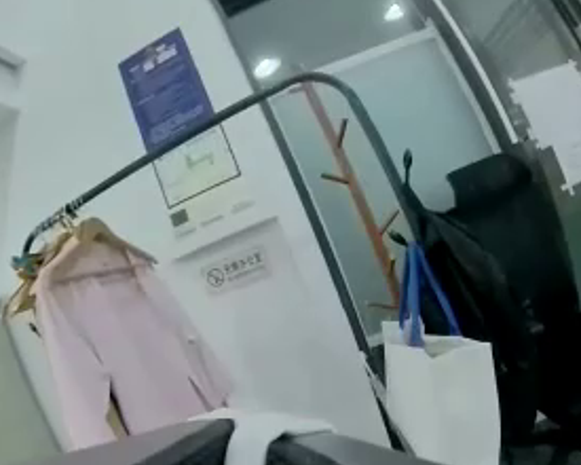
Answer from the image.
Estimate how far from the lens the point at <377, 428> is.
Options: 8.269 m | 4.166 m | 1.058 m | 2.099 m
1.058 m
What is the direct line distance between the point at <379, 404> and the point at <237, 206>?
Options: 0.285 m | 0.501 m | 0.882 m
0.882 m
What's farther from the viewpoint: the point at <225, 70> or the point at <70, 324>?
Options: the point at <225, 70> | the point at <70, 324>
the point at <225, 70>
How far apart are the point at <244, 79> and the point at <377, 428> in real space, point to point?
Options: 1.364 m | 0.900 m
1.364 m
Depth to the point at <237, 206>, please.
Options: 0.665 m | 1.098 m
1.098 m
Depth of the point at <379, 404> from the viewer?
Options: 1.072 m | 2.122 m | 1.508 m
1.072 m
